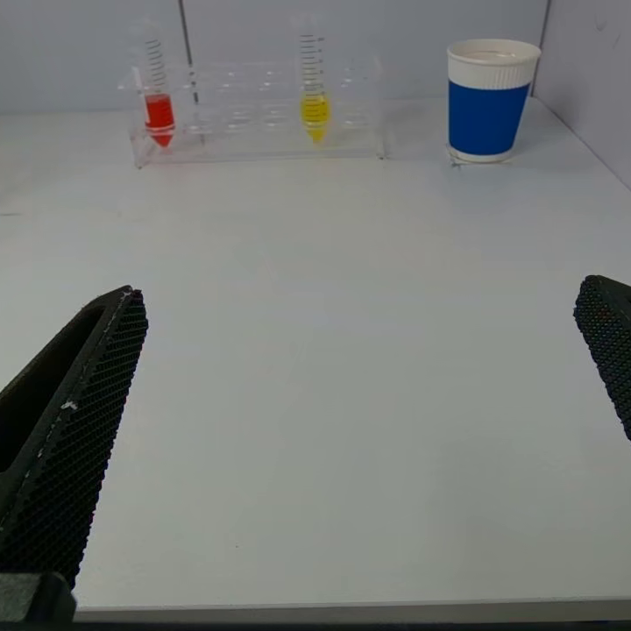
I'd like the distance from the camera to the cup @ x=490, y=62.
(a) 0.274m
(b) 0.456m
(c) 0.761m
Answer: b
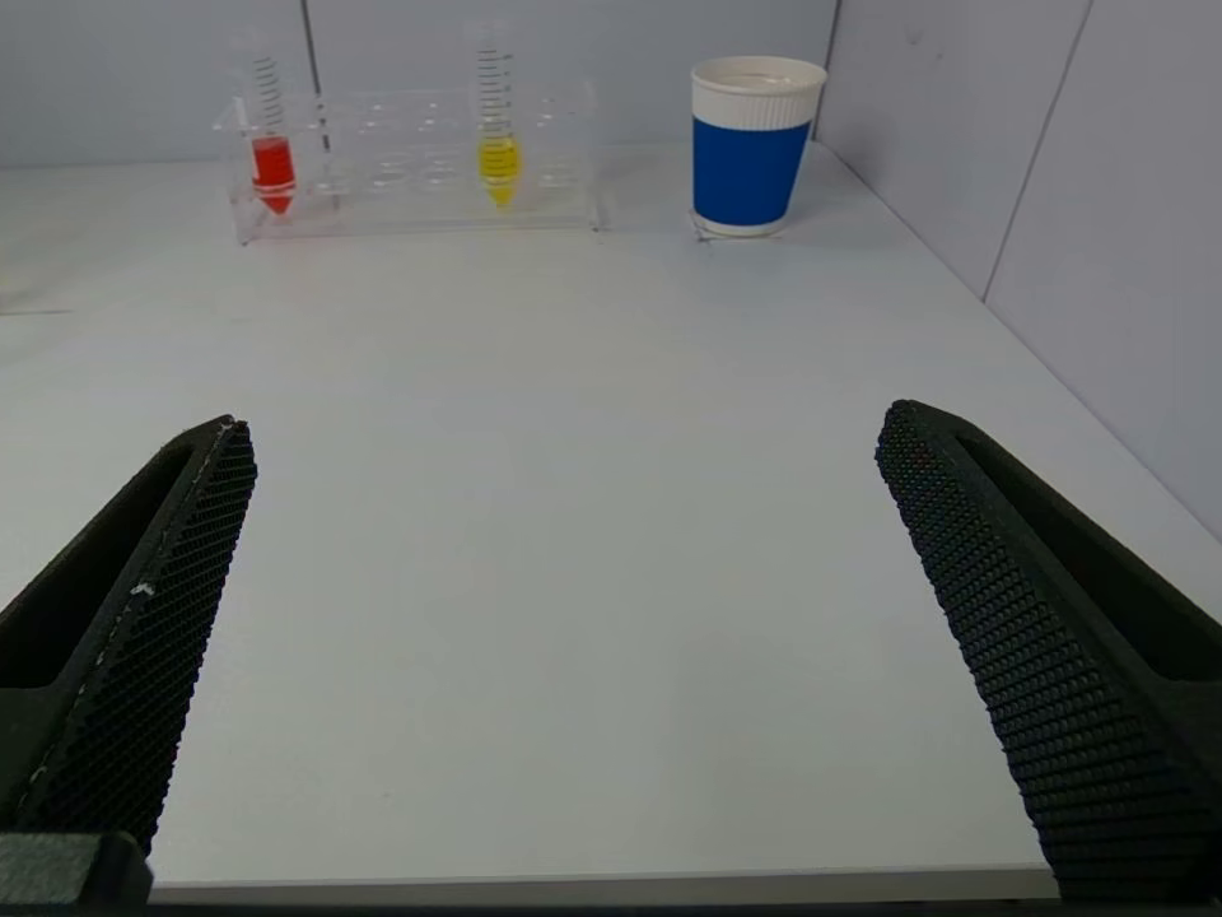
I'd like the distance from the camera to the blue-and-white cup @ x=754, y=91.
(a) 0.457m
(b) 0.660m
(c) 0.955m
Answer: a
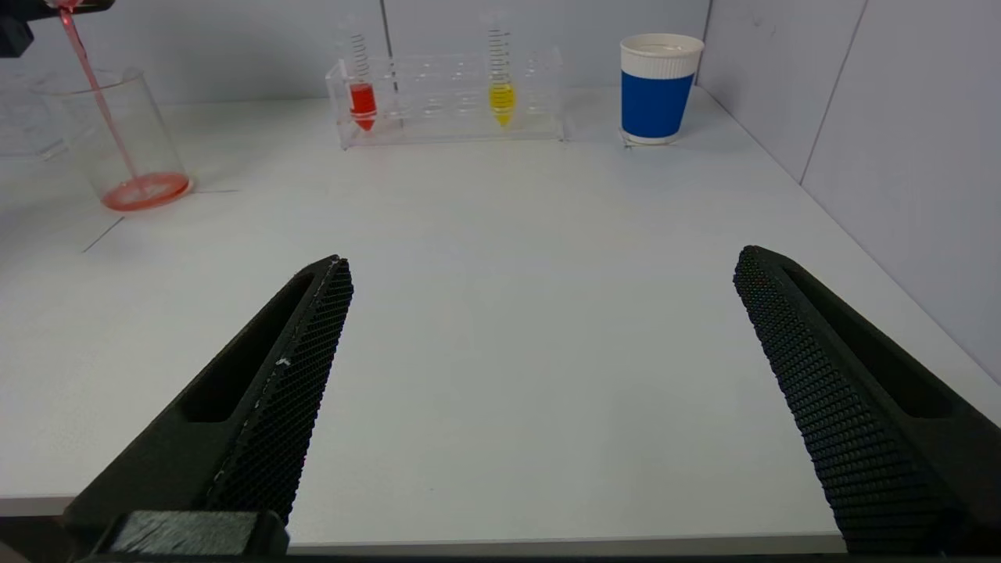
I'd like the distance from the camera to the blue-and-white cup @ x=661, y=55.
(a) 0.929m
(b) 0.455m
Answer: b
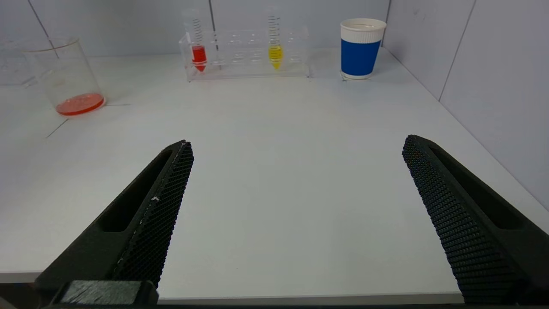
I'd like the distance from the camera to the blue-and-white cup @ x=363, y=30.
(a) 0.455m
(b) 0.789m
Answer: a
